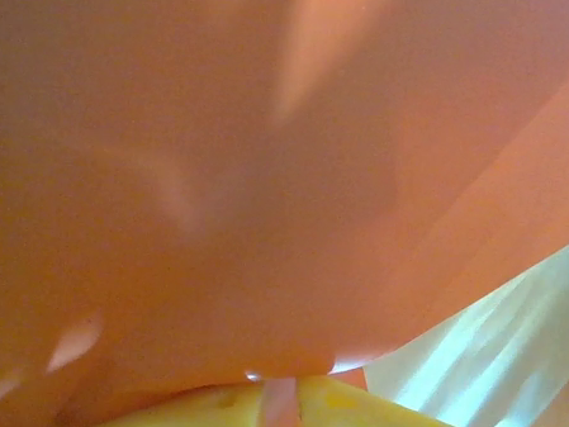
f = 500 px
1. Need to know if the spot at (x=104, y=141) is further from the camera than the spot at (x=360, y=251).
No.
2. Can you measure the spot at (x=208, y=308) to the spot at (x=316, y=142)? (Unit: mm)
It's about 33 mm.
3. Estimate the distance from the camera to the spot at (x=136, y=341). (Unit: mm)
Estimated at 75 mm.
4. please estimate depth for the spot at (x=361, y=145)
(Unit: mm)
The depth is 90 mm.
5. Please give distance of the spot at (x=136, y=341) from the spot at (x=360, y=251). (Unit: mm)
I'd say 46 mm.
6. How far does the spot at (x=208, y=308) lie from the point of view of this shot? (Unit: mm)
I'd estimate 81 mm.
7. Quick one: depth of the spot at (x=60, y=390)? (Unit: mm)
Close to 70 mm.
